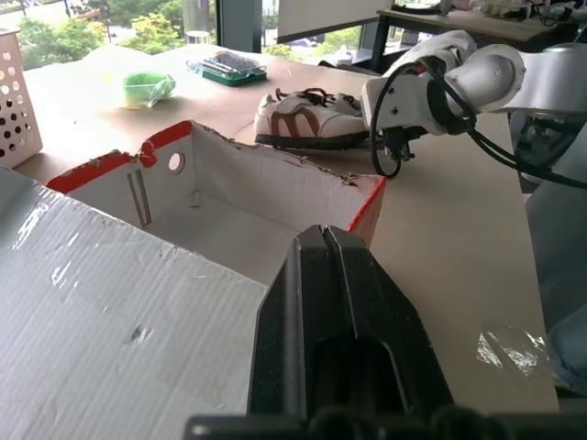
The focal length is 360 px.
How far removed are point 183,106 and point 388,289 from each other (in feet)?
1.883

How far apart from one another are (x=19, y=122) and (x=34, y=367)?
0.370 m

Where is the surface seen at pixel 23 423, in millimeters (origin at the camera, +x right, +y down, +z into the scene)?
(-77, 58, 102)

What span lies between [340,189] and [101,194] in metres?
0.178

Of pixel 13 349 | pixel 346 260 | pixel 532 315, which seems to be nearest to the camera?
pixel 346 260

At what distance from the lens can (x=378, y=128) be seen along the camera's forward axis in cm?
35.9

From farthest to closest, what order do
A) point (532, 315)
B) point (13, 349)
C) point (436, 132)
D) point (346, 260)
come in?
point (436, 132) → point (532, 315) → point (13, 349) → point (346, 260)

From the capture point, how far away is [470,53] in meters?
0.390

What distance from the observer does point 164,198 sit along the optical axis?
1.076 feet

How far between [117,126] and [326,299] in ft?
1.719

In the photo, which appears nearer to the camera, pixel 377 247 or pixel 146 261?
pixel 146 261

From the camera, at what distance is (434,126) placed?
355mm

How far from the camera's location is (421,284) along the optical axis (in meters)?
0.297

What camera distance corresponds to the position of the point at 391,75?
34.5cm

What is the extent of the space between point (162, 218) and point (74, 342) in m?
0.218

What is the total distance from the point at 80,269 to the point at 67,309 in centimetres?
1.4

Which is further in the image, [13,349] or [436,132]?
[436,132]

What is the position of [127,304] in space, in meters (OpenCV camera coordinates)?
(-0.056, 0.028, 0.121)

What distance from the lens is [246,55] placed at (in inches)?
33.82

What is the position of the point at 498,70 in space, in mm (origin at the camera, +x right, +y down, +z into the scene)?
(185, -137, 325)

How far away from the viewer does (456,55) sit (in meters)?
0.386

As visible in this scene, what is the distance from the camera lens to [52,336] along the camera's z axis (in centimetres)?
12.1

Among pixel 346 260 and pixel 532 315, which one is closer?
pixel 346 260
